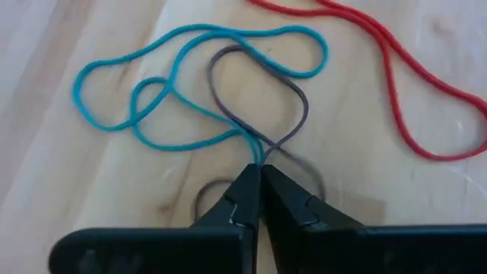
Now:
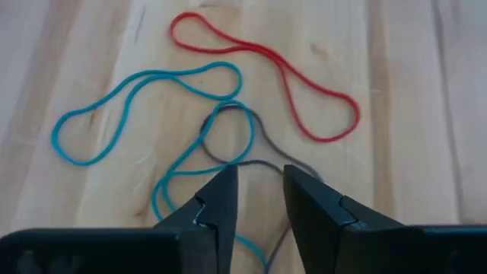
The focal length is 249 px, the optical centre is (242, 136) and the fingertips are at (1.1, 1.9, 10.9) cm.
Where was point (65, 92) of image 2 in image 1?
[96, 38]
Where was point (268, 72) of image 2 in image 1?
[364, 50]
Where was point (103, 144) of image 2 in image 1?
[133, 109]
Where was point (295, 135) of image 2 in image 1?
[394, 144]
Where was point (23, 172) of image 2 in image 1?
[34, 127]
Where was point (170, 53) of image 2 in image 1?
[234, 7]
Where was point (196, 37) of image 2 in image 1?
out of view
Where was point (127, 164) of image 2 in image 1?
[160, 139]
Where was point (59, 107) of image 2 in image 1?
[87, 56]
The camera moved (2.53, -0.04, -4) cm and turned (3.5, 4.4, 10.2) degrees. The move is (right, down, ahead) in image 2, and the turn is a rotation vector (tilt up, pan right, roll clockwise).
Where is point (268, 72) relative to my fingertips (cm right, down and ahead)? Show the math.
Match in image 1: (364, 50)
Lens distortion: small
Corrected for the turn = (364, 50) rotated by (-3.5, -4.4, -10.2) degrees = (324, 52)
Parallax in x = 324 − 268 = 56 px
Pixels from centre = 324 − 242 = 82 px
Depth = (focal length × move right − pixels from centre × move ahead) ÷ parallax = (249 × 2.53 − 82 × (-4)) ÷ 56 = (629.97 − (-328)) ÷ 56 = 957.97 ÷ 56 = 17.1 cm
Right of the camera = (x − centre x) × depth ÷ focal length = (268 − 242) × 17.1 ÷ 249 = 1.8 cm
Down from the camera = (y − centre y) × depth ÷ focal length = (72 − 136) × 17.1 ÷ 249 = -4.4 cm
Offset = (right, down, depth) − fingertips = (1.8, -4.4, 17.1) − (1.1, 1.9, 10.9) = (0.7, -6.3, 6.2) cm
Would the fingertips close on that exact spot? no
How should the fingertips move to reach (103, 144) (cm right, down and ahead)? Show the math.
Match in image 1: (133, 109)
Lens distortion: small
Corrected for the turn = (133, 109) rotated by (-3.5, -4.4, -10.2) degrees = (108, 146)
Parallax in x = 108 − 103 = 5 px, too small to triangulate
Depth ≈ 16.4 cm
Right of the camera ≈ -9.3 cm
Down from the camera ≈ 0.6 cm
Offset = (right, down, depth) − fingertips = (-9.3, 0.6, 16.4) − (1.1, 1.9, 10.9) = (-10.4, -1.3, 5.5) cm
Would the fingertips close on that exact spot? no
